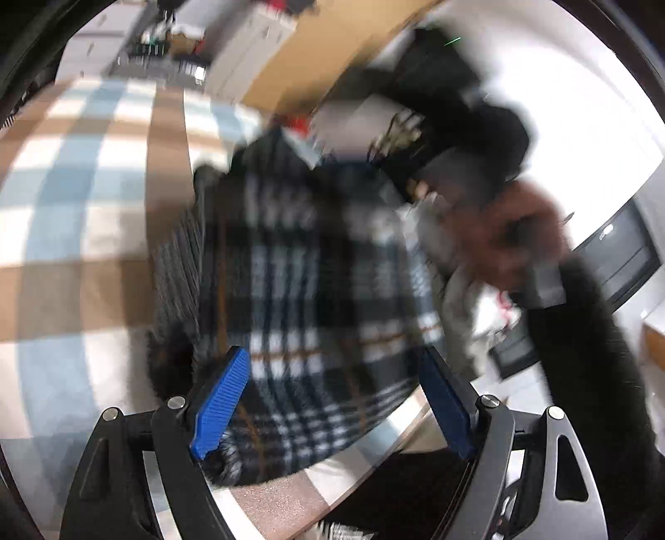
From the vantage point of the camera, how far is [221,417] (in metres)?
0.081

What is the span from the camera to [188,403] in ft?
0.229

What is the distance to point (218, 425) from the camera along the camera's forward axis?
76 mm

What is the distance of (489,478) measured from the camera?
3.9cm

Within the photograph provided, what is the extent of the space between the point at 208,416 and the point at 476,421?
0.288 ft

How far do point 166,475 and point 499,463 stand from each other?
8.2 cm

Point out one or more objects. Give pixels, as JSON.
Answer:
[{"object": "dark monitor", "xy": [619, 253]}, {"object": "checked table", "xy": [75, 232]}]

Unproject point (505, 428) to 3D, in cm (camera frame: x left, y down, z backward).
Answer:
(-5.1, 4.3, -5.5)

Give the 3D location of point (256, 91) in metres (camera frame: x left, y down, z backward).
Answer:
(0.583, -1.457, -1.462)

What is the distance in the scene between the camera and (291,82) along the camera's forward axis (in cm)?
152.6

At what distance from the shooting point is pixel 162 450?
4.6 centimetres

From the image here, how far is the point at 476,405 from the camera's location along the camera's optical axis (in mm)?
70

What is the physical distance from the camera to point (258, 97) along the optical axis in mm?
1528
